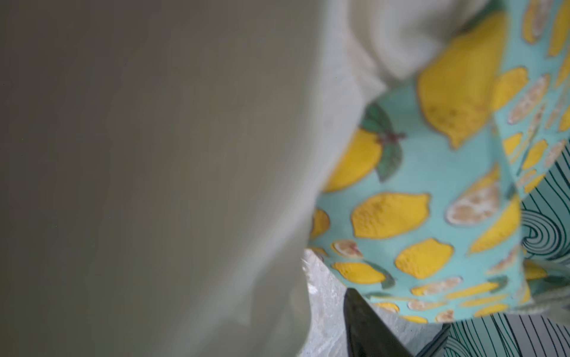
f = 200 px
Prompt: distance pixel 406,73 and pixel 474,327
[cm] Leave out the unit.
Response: 67.2

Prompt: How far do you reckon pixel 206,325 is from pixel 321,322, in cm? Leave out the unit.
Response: 15.7

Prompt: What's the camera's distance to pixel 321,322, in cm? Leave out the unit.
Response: 19.0

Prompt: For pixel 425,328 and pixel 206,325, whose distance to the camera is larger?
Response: pixel 425,328

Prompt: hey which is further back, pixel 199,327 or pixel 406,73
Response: pixel 199,327

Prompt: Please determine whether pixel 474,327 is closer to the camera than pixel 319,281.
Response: no

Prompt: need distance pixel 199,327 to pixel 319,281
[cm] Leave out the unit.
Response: 11.2

